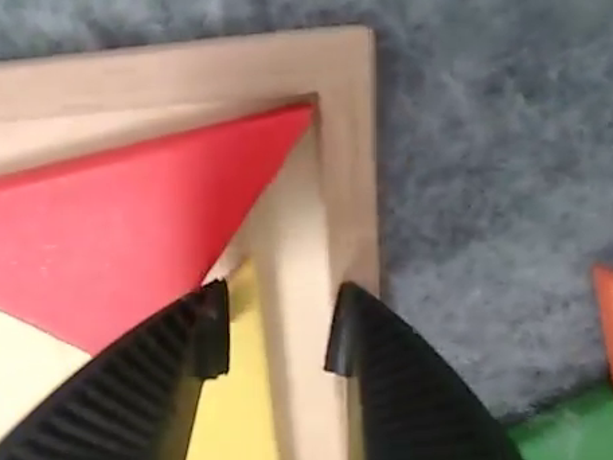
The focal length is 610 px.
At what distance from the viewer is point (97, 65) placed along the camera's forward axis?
4.15 inches

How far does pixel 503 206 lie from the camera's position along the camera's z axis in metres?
0.13

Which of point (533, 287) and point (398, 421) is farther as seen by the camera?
point (533, 287)

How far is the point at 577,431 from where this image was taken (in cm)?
14.2

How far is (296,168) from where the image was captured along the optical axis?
0.12 m

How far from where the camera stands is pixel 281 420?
15.0 cm

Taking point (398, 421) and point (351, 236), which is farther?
point (351, 236)

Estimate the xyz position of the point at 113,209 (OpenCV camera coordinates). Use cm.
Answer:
(-3.8, -0.4, 11.7)

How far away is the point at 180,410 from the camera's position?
3.80 inches

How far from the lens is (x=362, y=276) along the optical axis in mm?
127

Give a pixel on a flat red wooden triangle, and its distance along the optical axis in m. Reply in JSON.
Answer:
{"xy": [89, 232], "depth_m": 0.119}

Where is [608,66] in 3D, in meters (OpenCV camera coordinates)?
(0.055, -0.030, 0.116)

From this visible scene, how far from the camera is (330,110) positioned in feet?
0.37

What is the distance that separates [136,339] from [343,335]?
38 millimetres

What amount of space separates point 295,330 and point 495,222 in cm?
4.9

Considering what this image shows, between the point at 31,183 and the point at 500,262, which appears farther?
the point at 500,262

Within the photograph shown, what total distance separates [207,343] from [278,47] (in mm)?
54

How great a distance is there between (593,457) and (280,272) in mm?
81
